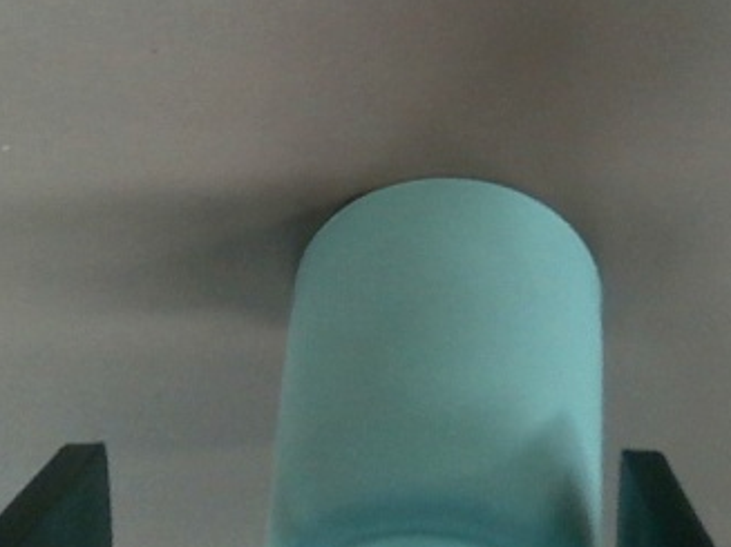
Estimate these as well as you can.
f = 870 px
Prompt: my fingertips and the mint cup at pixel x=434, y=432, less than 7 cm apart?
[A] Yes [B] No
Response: A

